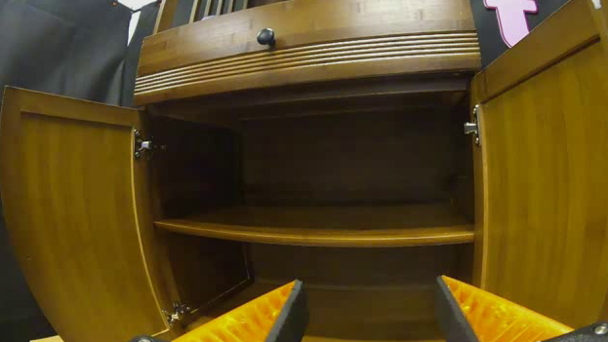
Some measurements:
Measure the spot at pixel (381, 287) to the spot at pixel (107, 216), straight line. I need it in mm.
708

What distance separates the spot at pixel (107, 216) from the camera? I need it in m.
0.482

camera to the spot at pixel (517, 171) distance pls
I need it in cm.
24.2

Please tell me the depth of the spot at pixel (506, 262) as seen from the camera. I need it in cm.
27.1

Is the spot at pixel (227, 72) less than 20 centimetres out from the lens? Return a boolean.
False

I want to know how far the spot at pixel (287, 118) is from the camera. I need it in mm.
857

